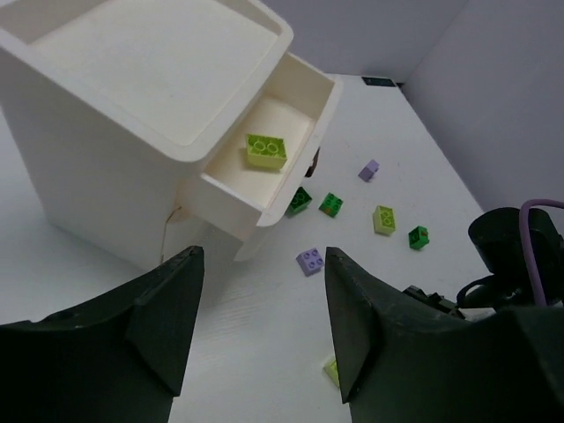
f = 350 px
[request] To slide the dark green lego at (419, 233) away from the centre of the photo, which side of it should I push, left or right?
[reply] left
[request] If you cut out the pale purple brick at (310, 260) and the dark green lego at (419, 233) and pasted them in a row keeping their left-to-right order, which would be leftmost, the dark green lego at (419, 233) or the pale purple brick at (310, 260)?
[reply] the pale purple brick
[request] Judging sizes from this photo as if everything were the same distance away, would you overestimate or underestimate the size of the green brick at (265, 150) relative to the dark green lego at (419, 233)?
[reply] overestimate
